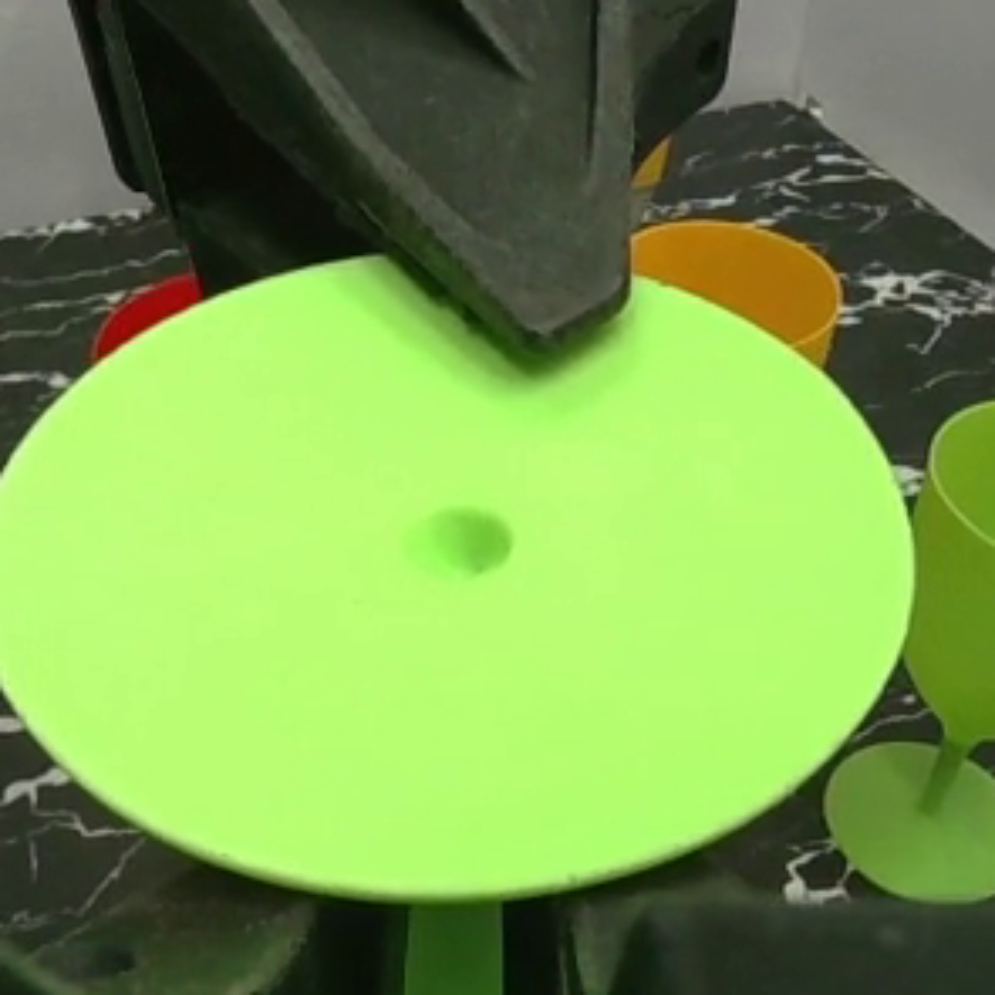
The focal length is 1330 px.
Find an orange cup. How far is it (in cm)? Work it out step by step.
Location: (753, 274)
Edge pixels: (654, 226), (835, 317)
Size in the image = sqrt((835 - 654)^2 + (317 - 226)^2) = 203 px
True size: about 7.5 cm
Depth = focal length * true size / size in the image = 1330 * 7.5 / 203 = 49.1 cm
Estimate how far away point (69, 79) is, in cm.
77.1
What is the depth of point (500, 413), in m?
0.117
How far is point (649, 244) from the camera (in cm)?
47.6
